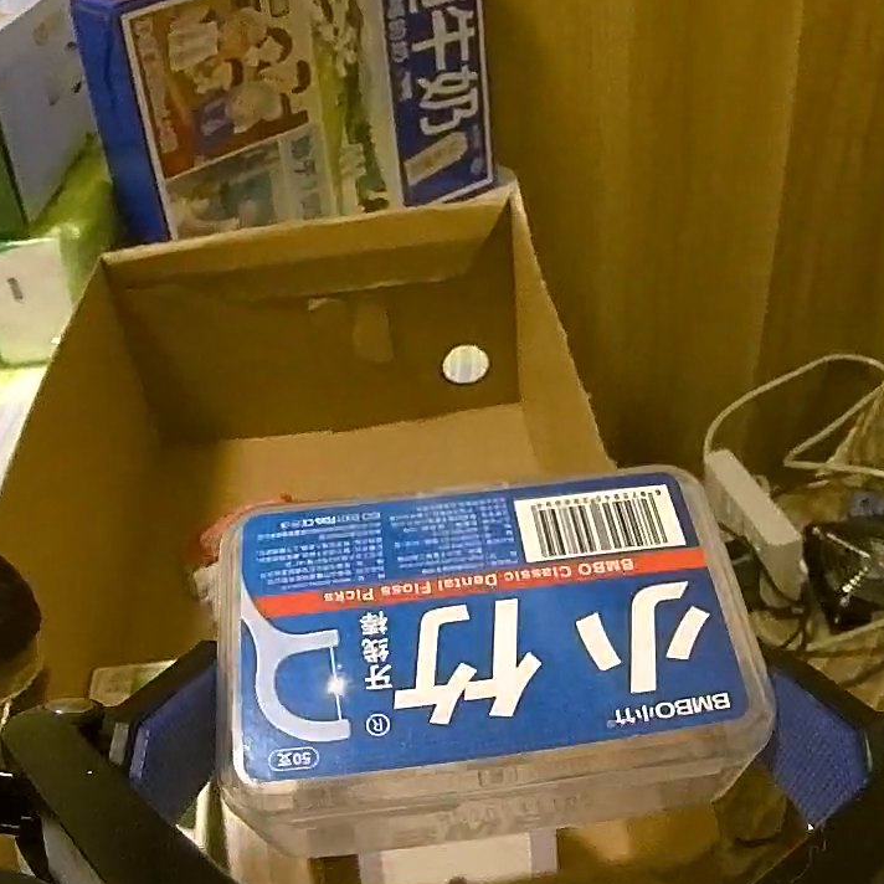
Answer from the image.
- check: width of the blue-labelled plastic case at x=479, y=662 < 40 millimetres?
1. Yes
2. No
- 2. No
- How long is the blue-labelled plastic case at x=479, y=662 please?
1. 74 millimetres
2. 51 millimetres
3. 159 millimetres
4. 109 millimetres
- 1. 74 millimetres
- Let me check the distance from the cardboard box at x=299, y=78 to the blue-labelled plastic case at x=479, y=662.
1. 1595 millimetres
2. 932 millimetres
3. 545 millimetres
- 3. 545 millimetres
